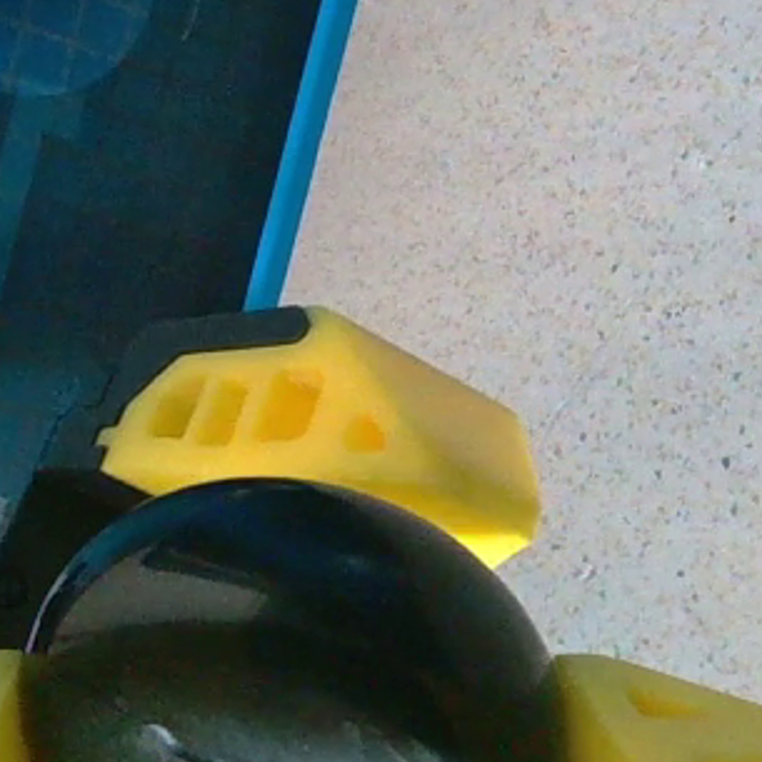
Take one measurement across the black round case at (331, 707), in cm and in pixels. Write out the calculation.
Actual size ≈ 4.6 cm
Edge pixels: (23, 707), (560, 707)
Size in pixels = 560 - 23 = 537 px
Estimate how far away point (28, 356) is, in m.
0.688
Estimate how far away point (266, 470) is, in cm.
11.9
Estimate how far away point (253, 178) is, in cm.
74.5
